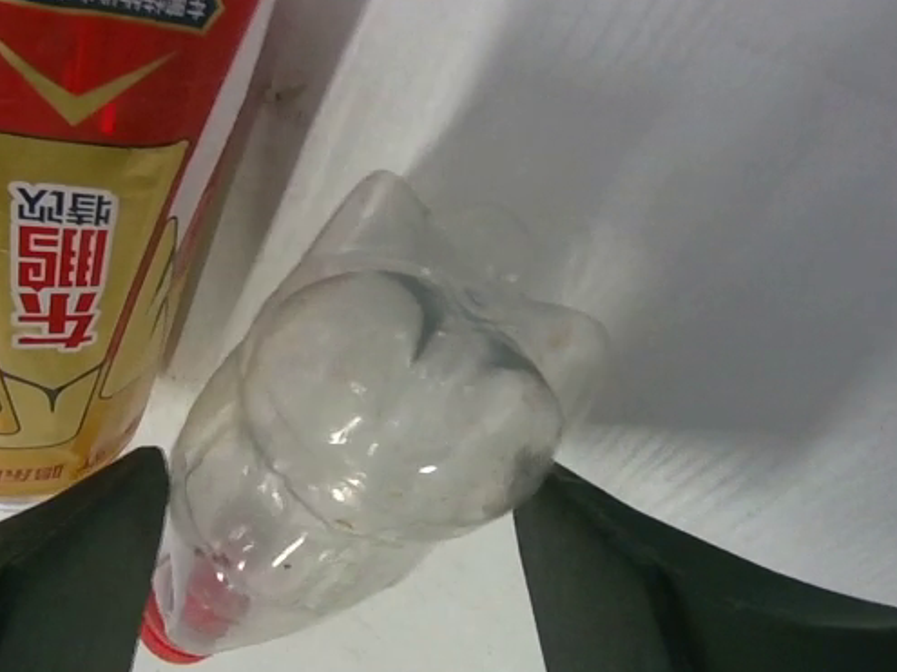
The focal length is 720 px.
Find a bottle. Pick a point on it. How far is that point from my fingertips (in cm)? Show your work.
Where the fingertips would meet: at (341, 466), depth ≈ 14.9 cm
Bottle: at (397, 397), depth ≈ 11.6 cm
Ahead = object depth - fingertip depth = 11.6 - 14.9 = -3.3 cm
Right of the fingertips ≈ 1.0 cm
Down from the fingertips ≈ -1.5 cm
Distance = sqrt(ahead^2 + right^2 + down^2) = sqrt((-3.3)^2 + 1.0^2 + (-1.5)^2) = 3.8 cm
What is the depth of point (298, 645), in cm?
23.5
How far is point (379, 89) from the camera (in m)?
0.140
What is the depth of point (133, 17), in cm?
9.8
